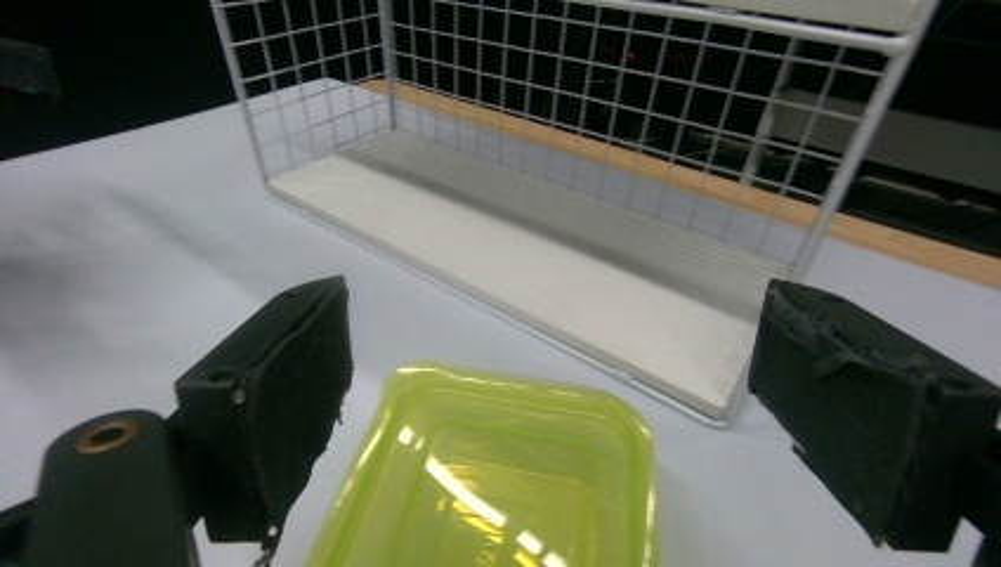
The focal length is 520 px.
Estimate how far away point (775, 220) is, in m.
0.423
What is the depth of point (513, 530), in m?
0.221
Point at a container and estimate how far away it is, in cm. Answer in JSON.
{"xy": [508, 485], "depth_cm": 23.8}
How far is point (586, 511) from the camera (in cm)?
22.8
